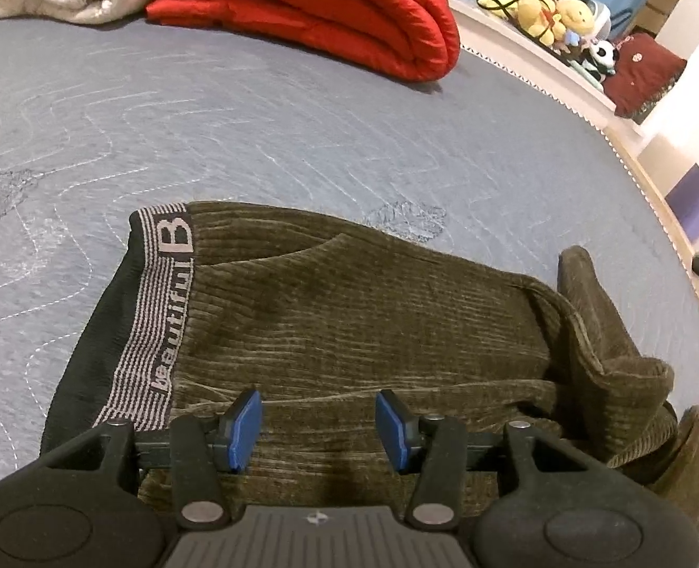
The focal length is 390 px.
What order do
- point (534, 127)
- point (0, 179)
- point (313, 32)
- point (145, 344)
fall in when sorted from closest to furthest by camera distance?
point (145, 344), point (0, 179), point (313, 32), point (534, 127)

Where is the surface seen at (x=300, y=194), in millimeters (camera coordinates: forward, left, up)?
(388, 49, 92)

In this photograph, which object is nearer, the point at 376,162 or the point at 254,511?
the point at 254,511

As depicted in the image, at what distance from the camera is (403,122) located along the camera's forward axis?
1.895 feet

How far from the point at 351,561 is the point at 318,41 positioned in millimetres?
751

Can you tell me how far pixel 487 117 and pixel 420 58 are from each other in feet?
0.692

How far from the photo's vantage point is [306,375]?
230 mm

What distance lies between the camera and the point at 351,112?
0.538 metres

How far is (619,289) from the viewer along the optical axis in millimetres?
552

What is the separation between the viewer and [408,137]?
0.548 meters

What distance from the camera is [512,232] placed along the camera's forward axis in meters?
0.500

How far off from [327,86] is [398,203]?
0.909 feet

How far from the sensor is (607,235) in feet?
2.138

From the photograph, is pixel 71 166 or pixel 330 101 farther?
pixel 330 101

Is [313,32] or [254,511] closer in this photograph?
[254,511]

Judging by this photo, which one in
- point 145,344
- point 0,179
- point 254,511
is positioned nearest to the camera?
point 254,511

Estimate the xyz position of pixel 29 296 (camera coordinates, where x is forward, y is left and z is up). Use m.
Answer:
(0.222, 0.241, -0.005)

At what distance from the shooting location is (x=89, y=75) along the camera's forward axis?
40.1 cm

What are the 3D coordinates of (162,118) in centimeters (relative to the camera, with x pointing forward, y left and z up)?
(39.1, 21.5, 19.9)

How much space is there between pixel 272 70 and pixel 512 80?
904 millimetres

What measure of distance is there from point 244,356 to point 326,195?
0.228 metres

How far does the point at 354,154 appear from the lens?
0.468 metres

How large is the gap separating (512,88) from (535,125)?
0.231 meters
